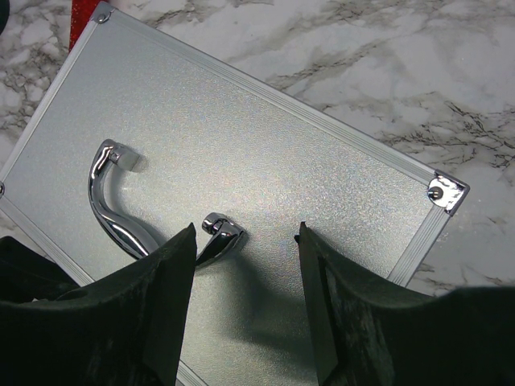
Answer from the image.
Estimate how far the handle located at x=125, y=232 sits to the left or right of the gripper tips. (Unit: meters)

left 0.066

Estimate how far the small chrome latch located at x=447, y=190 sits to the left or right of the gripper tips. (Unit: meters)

right 0.088

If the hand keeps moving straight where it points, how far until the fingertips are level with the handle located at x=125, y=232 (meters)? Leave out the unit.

0.013

